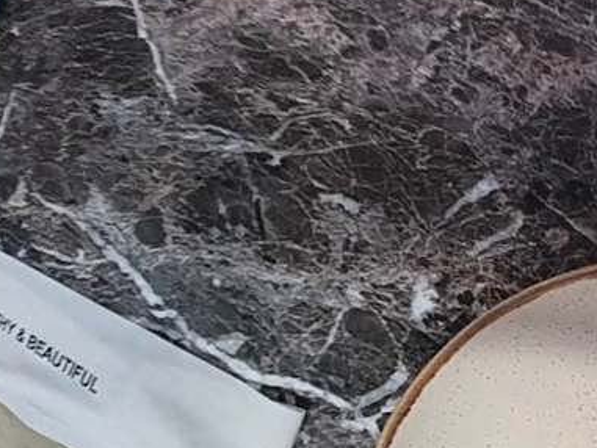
Question: the camera and pixel (123, 417) less than 20 in apart?
Answer: Yes

Question: What's the camera's distance to pixel (138, 116) (inches)?
Answer: Estimated at 9.1 in.

Question: Is pixel (583, 361) set back farther from the camera than pixel (179, 61)?
Answer: No

Question: Camera-to-pixel (253, 39) range (inches)?
Answer: Pixel (253, 39) sits about 8.6 in away.

Question: Camera-to-pixel (143, 346) range (inches)?
Answer: 8.4 in from the camera.

